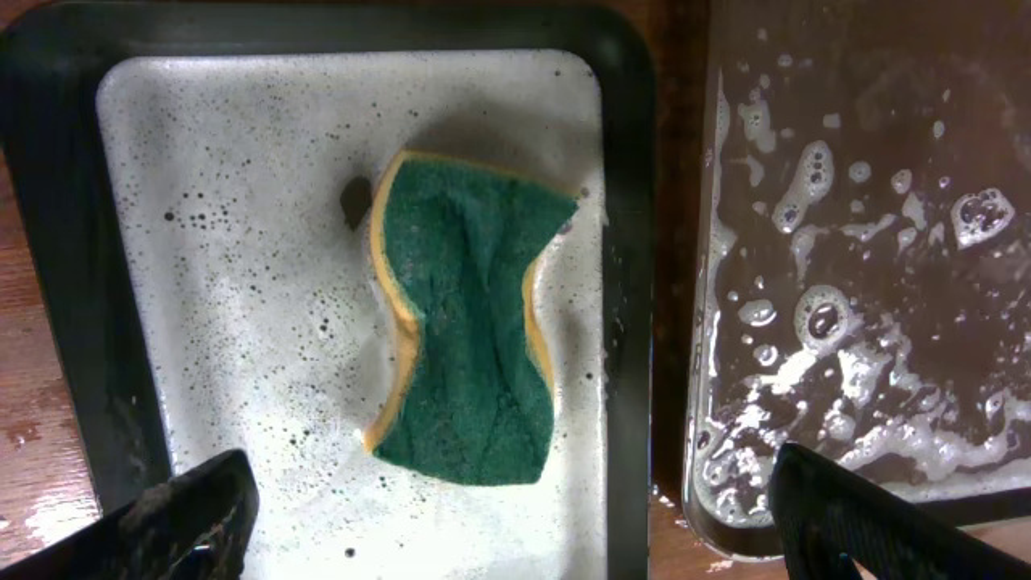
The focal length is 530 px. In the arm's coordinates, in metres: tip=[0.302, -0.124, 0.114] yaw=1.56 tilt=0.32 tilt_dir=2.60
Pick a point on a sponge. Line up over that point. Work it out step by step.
Sponge: pixel (467, 219)
Going straight down, the gripper lands at: (471, 337)
Error right in the picture: about -0.001 m
Error up in the picture: about 0.042 m
Picture right, in the arm's axes = (cos(yaw), sin(yaw)) = (cos(1.56), sin(1.56)) = (0.011, 1.000)
Picture up, in the arm's axes = (-sin(yaw), cos(yaw)) = (-1.000, 0.011)
Move = error right * picture right + error up * picture up = -0.001 * (0.011, 1.000) + 0.042 * (-1.000, 0.011) = (-0.042, -0.001) m
Target = tip + move = (0.302, -0.124) + (-0.042, -0.001) = (0.260, -0.125) m
Distance to move = sqrt((-0.042)^2 + (-0.001)^2) = 0.042 m
Already lined up (within 0.02 m)? 0.042 >= 0.02, so no
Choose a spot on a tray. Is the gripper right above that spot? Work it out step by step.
Tray: pixel (70, 41)
Going straight down, the gripper lands at: (471, 337)
Error right in the picture: about -0.118 m
Error up in the picture: about 0.094 m
Picture right, in the arm's axes = (cos(yaw), sin(yaw)) = (cos(1.56), sin(1.56)) = (0.011, 1.000)
Picture up, in the arm's axes = (-sin(yaw), cos(yaw)) = (-1.000, 0.011)
Move = error right * picture right + error up * picture up = -0.118 * (0.011, 1.000) + 0.094 * (-1.000, 0.011) = (-0.095, -0.117) m
Target = tip + move = (0.302, -0.124) + (-0.095, -0.117) = (0.207, -0.241) m
Distance to move = sqrt((-0.095)^2 + (-0.117)^2) = 0.151 m
Lined up (within 0.02 m)? 0.151 >= 0.02, so no
